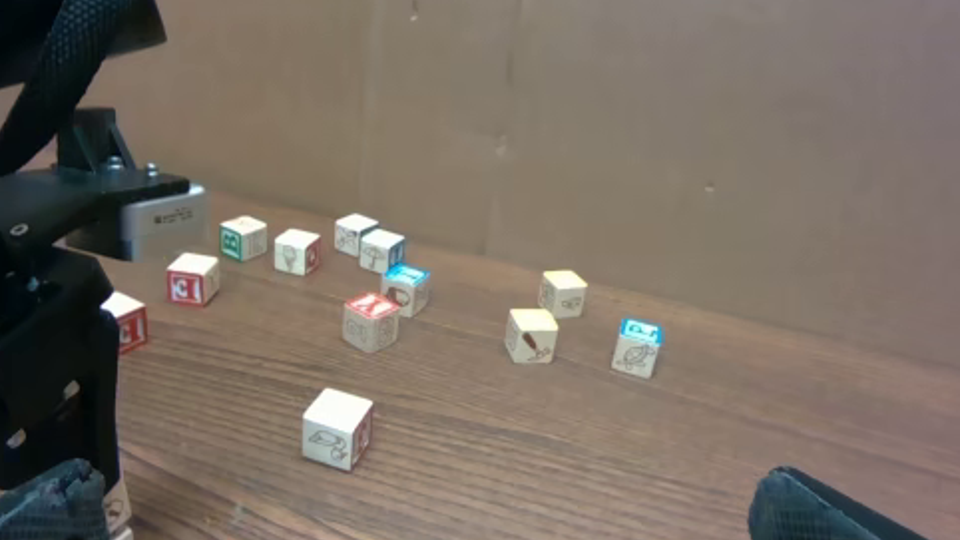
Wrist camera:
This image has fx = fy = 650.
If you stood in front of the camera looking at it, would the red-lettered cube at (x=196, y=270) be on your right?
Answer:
yes
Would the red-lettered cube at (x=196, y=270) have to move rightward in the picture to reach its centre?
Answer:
yes
